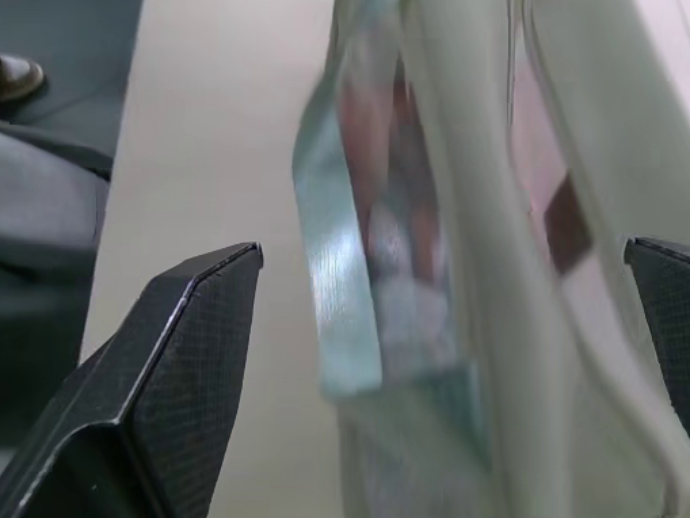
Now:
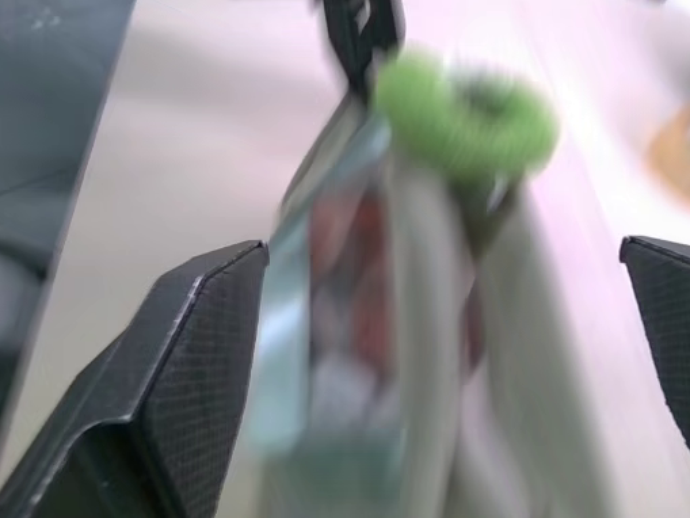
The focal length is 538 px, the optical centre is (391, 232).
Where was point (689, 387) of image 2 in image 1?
on the gripper
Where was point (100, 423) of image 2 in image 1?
on the gripper
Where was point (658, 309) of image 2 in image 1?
on the gripper
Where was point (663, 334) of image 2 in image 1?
on the gripper
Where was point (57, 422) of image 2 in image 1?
on the gripper
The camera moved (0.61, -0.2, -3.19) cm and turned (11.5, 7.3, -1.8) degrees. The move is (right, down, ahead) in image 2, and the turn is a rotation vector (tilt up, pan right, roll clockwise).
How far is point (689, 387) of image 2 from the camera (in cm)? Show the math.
Same point in image 1: it moves with the camera, so can't triangulate
Depth by eye ≈ 8.0 cm
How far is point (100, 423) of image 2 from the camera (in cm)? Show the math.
Same point in image 1: it moves with the camera, so can't triangulate
Depth by eye ≈ 5.4 cm
